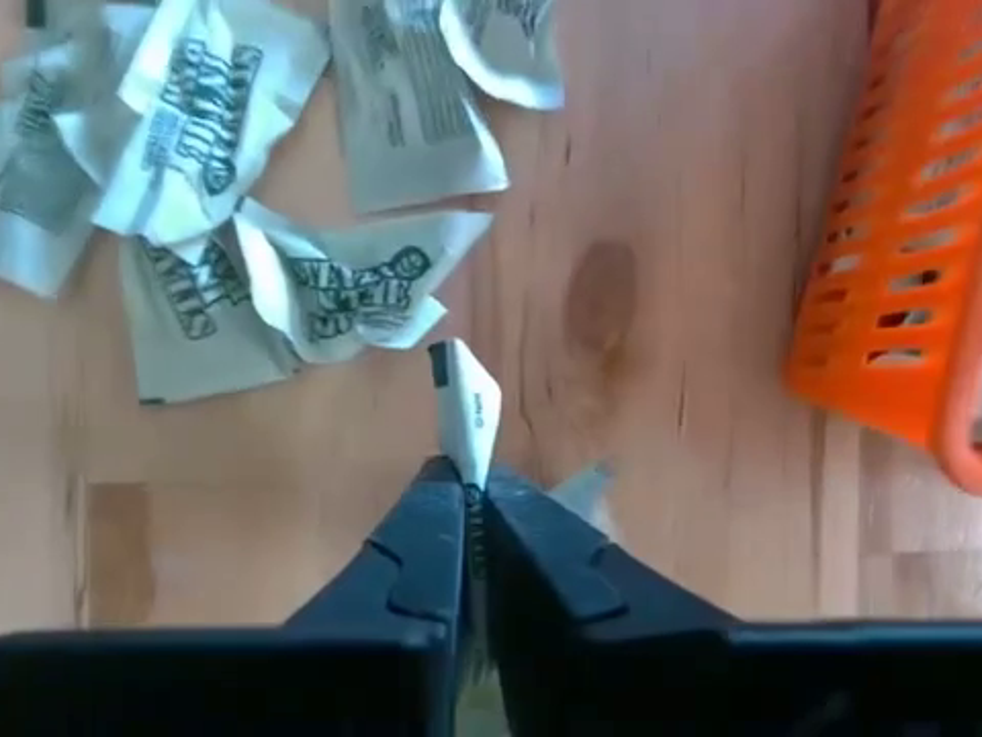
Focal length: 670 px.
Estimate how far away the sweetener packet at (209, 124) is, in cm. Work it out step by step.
Actual size ≈ 3.0 cm
Edges: (124, 82), (268, 154)
Size in the image = √((268 - 124)² + (154 - 82)²) = 161 px
Depth = focal length · actual size / size in the image = 670 · 3.0 / 161 = 12.5 cm
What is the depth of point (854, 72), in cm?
15.6
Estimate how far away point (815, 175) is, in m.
0.16
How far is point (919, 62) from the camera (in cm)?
13.2
